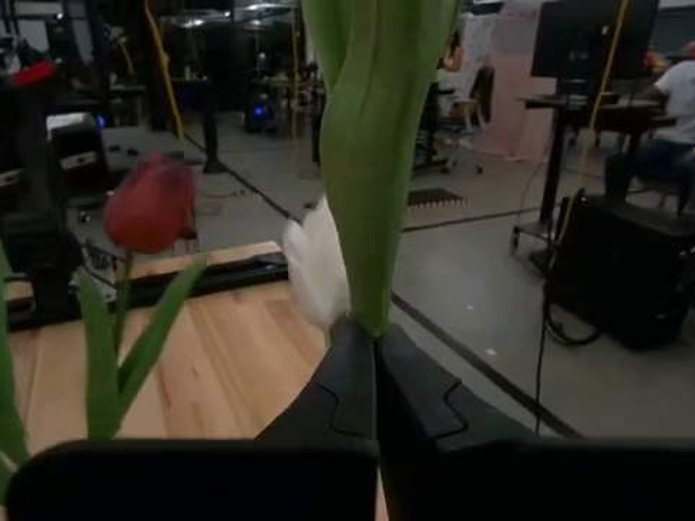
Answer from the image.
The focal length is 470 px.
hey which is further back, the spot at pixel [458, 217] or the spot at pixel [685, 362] The spot at pixel [458, 217] is further away.
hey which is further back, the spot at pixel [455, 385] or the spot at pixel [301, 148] The spot at pixel [301, 148] is further away.
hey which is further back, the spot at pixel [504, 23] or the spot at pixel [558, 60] The spot at pixel [504, 23] is further away.
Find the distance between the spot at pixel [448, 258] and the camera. The depth is 3.00 meters.
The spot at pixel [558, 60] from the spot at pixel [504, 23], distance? 2.48 meters or so.
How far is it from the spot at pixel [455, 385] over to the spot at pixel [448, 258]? Roughly 2.99 meters in a straight line.
